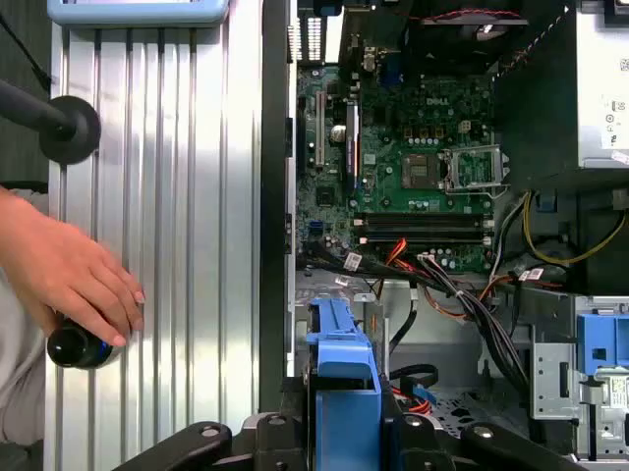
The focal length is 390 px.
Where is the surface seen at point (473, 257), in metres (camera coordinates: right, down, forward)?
(0.188, 0.021, 0.455)

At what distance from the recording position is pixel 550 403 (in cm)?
30.7

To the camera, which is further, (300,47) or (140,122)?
(140,122)

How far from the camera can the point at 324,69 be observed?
46.2cm

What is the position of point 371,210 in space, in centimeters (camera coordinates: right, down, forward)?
(6.9, -3.4, 45.6)

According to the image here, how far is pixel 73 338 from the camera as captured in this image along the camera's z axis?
41.9 centimetres

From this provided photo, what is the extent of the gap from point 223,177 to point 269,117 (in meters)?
0.194

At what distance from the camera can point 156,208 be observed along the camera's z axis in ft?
1.563

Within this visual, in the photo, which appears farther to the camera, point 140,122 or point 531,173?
point 140,122

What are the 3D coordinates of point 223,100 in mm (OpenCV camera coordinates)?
(-110, -172, 481)

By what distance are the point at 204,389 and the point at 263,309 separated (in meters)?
0.235

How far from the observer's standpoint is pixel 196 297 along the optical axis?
1.551 feet

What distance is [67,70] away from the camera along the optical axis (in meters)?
0.482

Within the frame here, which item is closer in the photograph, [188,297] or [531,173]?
[531,173]

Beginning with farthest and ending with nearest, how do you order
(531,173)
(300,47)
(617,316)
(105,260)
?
(105,260) → (300,47) → (531,173) → (617,316)

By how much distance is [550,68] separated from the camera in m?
0.357

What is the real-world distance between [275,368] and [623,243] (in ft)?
1.199

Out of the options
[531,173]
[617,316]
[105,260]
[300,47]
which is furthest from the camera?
[105,260]

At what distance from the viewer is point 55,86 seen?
48.1cm

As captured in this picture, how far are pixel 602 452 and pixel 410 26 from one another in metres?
0.398

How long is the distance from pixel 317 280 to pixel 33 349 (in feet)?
1.688

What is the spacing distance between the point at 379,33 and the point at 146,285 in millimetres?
387

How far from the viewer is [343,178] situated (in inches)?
17.93
